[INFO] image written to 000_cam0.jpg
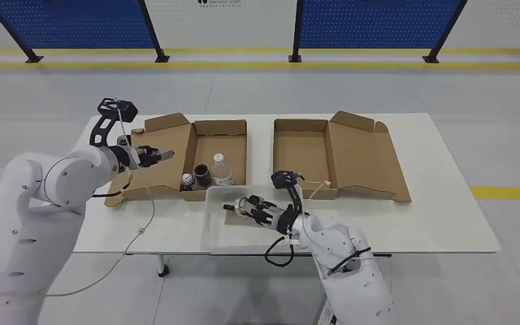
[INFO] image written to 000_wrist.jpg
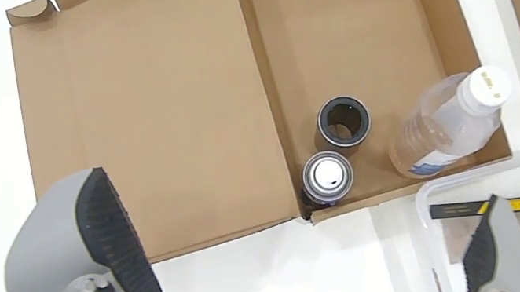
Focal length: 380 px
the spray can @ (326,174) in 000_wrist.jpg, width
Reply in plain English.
The real width of the spray can @ (326,174) in 000_wrist.jpg is roughly 4.8 centimeters.
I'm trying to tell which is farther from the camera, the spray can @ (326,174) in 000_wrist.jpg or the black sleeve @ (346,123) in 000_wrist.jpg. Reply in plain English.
Of the spray can @ (326,174) in 000_wrist.jpg and the black sleeve @ (346,123) in 000_wrist.jpg, the one with the larger depth is the black sleeve.
